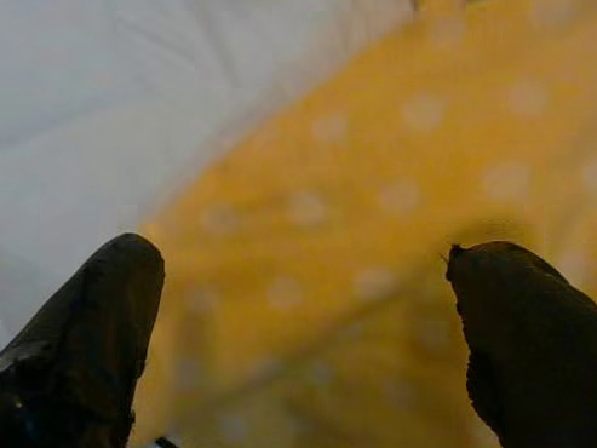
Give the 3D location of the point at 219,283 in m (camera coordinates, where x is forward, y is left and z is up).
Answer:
(0.159, 0.026, -0.020)

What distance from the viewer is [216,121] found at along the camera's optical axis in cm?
18.5

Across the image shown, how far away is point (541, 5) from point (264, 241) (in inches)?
4.08

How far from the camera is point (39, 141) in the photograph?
173 mm

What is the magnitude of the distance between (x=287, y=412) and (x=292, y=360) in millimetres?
22

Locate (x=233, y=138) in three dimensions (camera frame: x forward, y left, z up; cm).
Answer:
(18.4, 2.5, 3.2)

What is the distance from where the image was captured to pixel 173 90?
0.185 m

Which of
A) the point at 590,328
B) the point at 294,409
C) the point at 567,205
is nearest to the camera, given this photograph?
the point at 590,328

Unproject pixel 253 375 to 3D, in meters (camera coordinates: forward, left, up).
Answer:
(0.164, 0.015, -0.051)

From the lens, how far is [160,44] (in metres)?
0.190

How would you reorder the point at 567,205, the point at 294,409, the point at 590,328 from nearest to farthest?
the point at 590,328 → the point at 567,205 → the point at 294,409

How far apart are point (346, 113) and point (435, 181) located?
0.032 m

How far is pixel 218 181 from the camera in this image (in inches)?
6.26

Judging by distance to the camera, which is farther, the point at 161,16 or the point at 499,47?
the point at 161,16

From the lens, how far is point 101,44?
186 mm

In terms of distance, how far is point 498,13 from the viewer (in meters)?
0.140

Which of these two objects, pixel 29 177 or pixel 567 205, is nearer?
pixel 567 205

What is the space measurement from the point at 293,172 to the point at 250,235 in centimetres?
2.5

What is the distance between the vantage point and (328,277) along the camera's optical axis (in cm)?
15.2

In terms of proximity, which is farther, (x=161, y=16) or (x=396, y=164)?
(x=161, y=16)

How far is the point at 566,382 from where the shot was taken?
6.9cm

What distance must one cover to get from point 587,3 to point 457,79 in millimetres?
41

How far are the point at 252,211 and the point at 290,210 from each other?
12 millimetres
